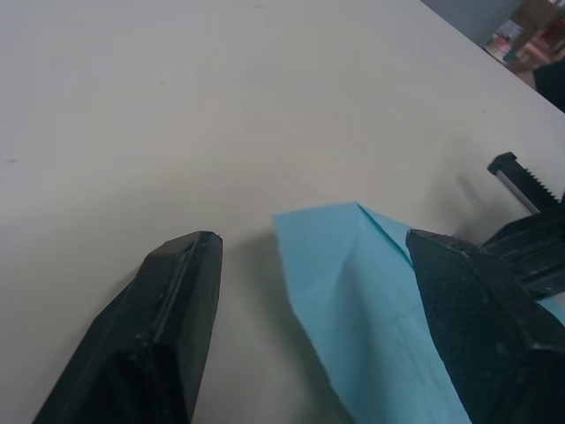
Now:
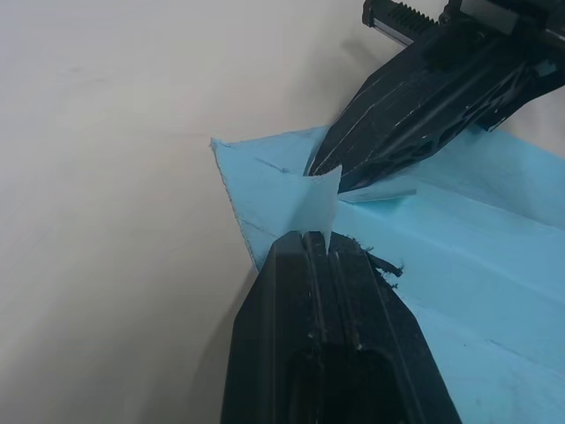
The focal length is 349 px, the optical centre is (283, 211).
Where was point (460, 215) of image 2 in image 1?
hidden
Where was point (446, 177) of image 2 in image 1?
hidden
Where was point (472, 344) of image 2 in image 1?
out of view
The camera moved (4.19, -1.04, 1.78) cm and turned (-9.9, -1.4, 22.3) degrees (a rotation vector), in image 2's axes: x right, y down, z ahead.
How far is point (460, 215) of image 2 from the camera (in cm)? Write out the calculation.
In image 1: hidden, so can't triangulate
Depth by eye: about 11.7 cm
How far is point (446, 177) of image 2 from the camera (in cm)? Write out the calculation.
In image 1: hidden, so can't triangulate
Depth by eye: about 12.9 cm
